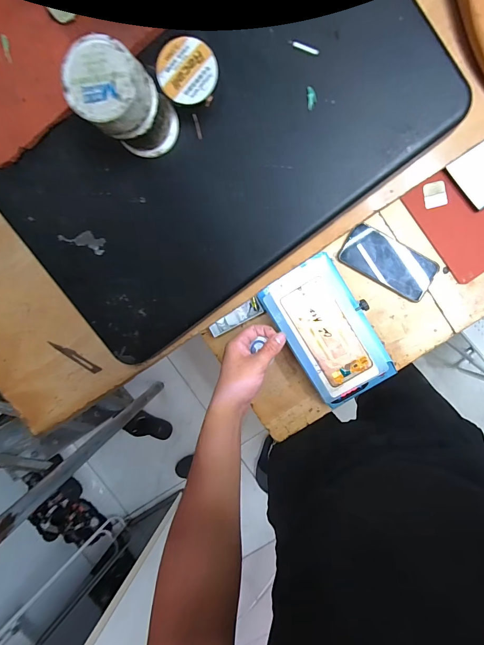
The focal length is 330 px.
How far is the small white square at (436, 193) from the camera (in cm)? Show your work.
Opposite edges: (432, 182), (437, 207)
True size across the line of sight ~ 4.6 cm
Size in the image = sqrt((437 - 432)**2 + (207 - 182)**2) = 25 px
Depth = focal length * true size / size in the image = 330 * 4.6 / 25 = 60.7 cm
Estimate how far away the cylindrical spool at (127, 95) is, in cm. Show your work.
Opposite edges: (69, 48), (168, 151)
True size across the line of sight ~ 7.0 cm
Size in the image = sqrt((168 - 69)**2 + (151 - 48)**2) = 143 px
Depth = focal length * true size / size in the image = 330 * 7.0 / 143 = 16.2 cm
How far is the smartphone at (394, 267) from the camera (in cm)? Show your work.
Opposite edges: (346, 239), (429, 286)
True size across the line of sight ~ 17.1 cm
Size in the image = sqrt((429 - 346)**2 + (286 - 239)**2) = 95 px
Depth = focal length * true size / size in the image = 330 * 17.1 / 95 = 59.4 cm
